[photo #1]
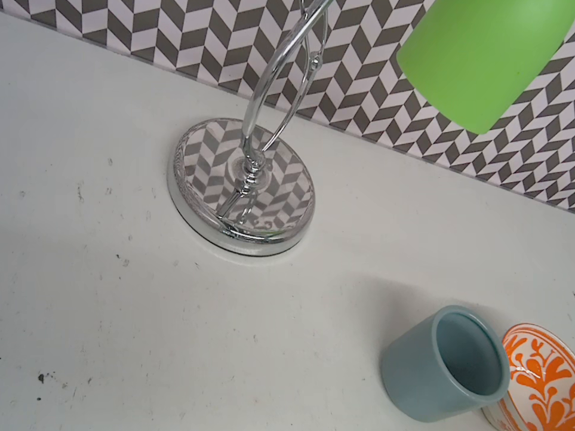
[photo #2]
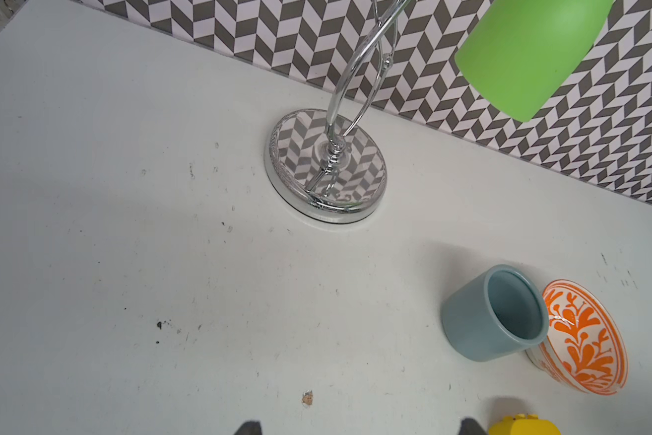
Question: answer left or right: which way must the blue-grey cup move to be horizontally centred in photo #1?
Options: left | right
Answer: left

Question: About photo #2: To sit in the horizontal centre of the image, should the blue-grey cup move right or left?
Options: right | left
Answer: left

